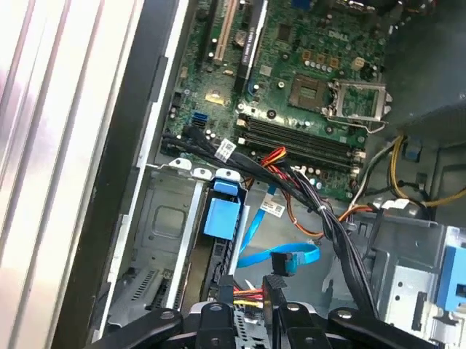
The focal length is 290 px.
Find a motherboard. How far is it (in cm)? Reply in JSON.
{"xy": [277, 73], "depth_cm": 35.7}
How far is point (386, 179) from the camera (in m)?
0.372
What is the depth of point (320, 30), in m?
0.364
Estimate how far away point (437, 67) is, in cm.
28.0
